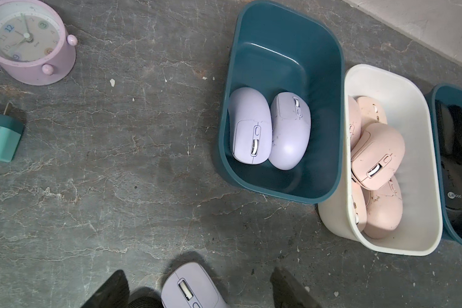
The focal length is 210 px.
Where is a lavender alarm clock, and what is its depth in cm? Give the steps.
Location: (24, 37)
Opposite edges: (1, 66), (55, 12)
Apparent size = sqrt((55 - 1)**2 + (66 - 12)**2) = 76 px
Real size ~ 8.5 cm
Depth = focal length * real size / apparent size = 210 * 8.5 / 76 = 23.5 cm
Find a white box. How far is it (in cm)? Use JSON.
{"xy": [416, 237], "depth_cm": 29.4}
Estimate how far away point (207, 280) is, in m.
0.239
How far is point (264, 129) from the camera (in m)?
0.280
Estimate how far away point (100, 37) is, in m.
0.288
